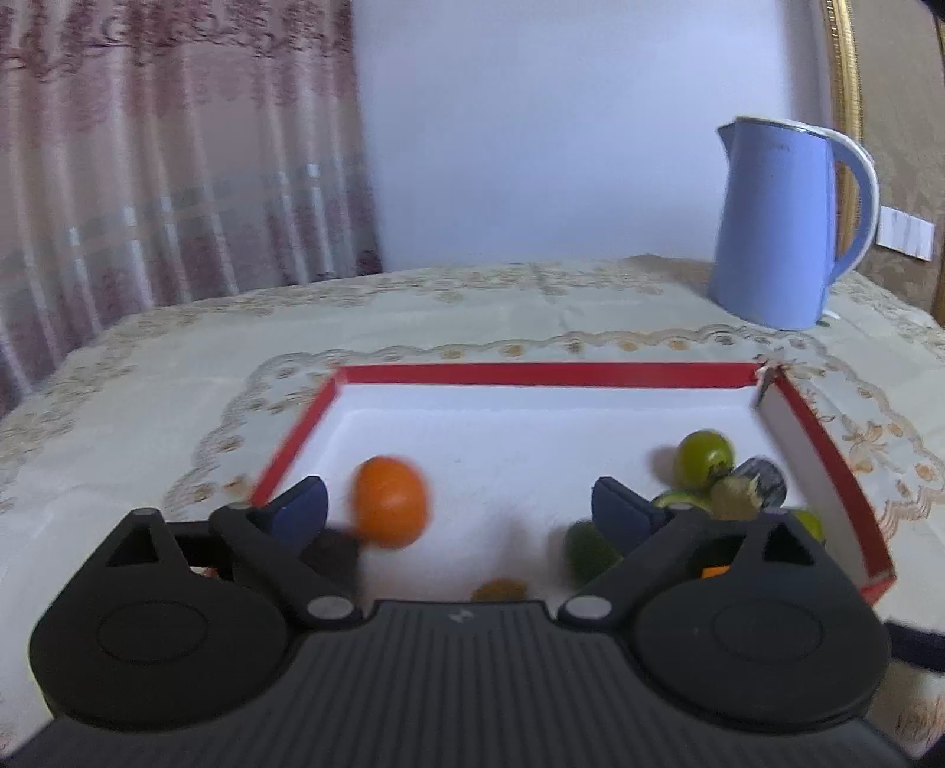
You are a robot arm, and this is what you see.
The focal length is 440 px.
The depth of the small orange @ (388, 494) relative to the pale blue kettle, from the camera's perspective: closer.
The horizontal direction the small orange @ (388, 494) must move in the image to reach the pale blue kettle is right.
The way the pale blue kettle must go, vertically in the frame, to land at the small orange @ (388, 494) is down.
